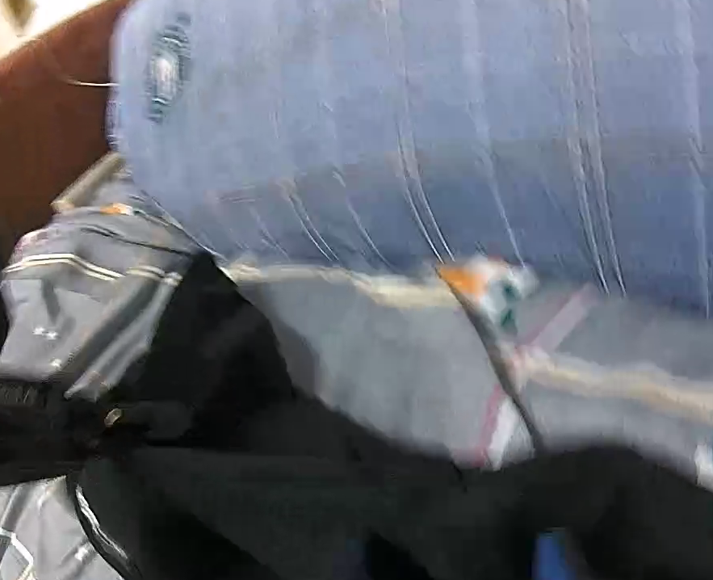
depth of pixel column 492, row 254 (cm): 40.3
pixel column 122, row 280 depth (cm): 67.3
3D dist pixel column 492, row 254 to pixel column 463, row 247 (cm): 2.8
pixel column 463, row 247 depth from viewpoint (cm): 42.1
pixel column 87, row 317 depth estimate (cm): 63.3
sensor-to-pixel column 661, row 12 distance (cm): 24.4
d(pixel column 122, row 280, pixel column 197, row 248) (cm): 12.1
